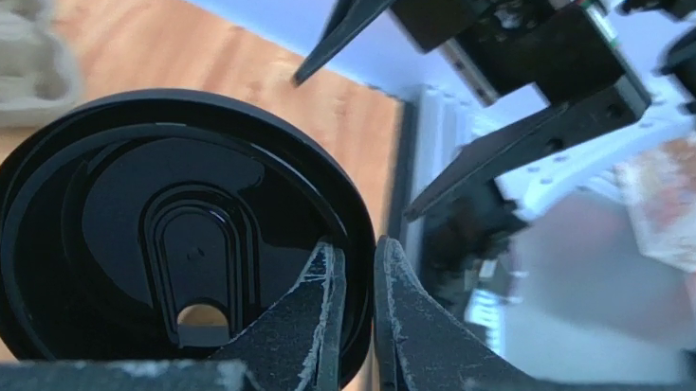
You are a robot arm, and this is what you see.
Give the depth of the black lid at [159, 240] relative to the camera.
~156 mm

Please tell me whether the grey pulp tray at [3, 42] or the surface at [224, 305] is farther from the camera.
the grey pulp tray at [3, 42]

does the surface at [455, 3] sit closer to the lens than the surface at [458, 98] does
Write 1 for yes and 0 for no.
1

